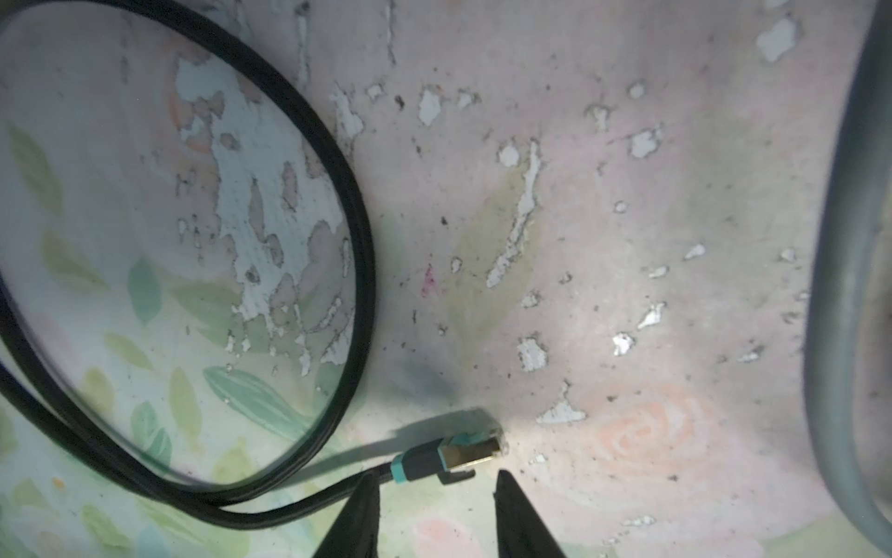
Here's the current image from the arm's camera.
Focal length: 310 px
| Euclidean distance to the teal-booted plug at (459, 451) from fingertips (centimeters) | 2.5 |
